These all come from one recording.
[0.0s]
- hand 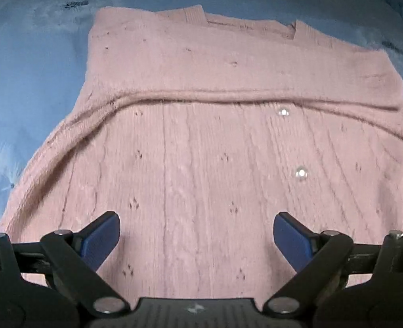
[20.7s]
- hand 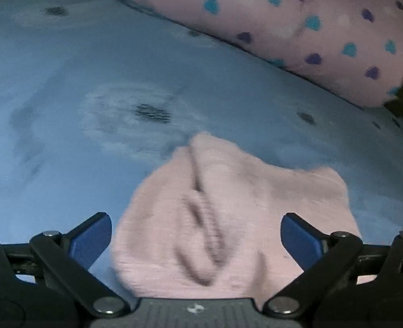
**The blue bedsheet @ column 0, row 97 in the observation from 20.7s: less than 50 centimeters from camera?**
yep

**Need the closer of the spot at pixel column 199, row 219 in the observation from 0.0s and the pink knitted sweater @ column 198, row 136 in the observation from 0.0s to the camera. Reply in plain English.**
The spot at pixel column 199, row 219 in the observation from 0.0s, it seems.

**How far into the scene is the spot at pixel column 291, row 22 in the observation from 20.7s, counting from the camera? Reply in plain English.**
The depth is 65.6 centimeters.

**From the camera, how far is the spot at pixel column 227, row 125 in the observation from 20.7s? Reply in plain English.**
Roughly 44.7 centimeters from the viewpoint.

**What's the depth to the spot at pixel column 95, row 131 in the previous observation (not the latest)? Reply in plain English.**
Depth: 24.3 centimeters.

